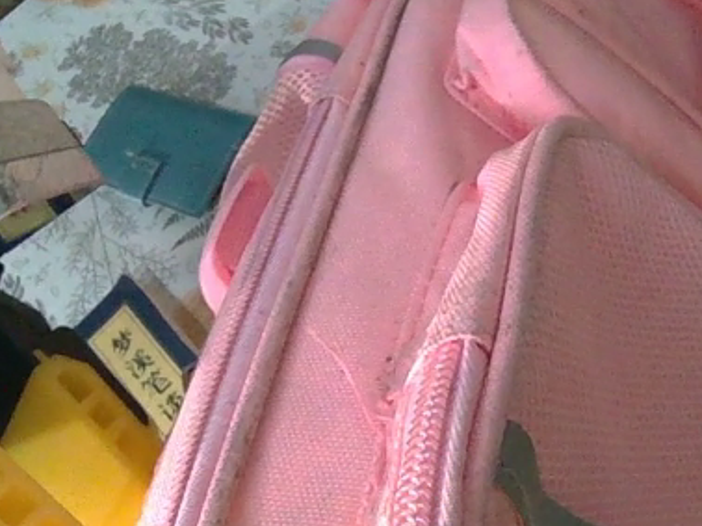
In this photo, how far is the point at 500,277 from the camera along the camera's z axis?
4.14 inches

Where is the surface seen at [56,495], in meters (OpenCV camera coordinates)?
(-0.083, 0.066, 0.210)

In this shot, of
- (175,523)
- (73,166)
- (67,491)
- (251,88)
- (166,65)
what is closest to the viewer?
(175,523)

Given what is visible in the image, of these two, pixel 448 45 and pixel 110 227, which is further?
pixel 110 227

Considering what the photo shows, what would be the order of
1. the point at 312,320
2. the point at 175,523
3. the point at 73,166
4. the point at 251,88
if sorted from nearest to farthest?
the point at 175,523 < the point at 312,320 < the point at 73,166 < the point at 251,88

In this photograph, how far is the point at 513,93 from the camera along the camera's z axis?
16.9cm

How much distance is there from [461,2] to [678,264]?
90 mm

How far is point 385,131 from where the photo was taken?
15.2 cm

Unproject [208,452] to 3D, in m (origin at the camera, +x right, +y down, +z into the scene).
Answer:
(-0.021, 0.028, 0.110)

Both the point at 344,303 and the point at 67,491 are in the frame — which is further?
the point at 67,491

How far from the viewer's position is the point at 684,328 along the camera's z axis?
0.134 meters

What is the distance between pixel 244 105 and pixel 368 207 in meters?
0.380

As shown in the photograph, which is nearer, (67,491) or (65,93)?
(67,491)

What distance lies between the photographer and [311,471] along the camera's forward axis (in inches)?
4.38

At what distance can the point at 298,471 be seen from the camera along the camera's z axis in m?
0.111

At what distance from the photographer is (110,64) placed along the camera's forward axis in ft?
1.841

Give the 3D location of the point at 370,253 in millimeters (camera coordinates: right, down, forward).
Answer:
(4, -2, 135)

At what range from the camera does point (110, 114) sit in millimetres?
495

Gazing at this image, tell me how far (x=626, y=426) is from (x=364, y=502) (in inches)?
1.95

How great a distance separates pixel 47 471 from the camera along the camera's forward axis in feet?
0.686

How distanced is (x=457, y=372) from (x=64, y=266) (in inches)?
16.75

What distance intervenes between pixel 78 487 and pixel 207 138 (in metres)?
0.292

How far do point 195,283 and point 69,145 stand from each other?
265 mm
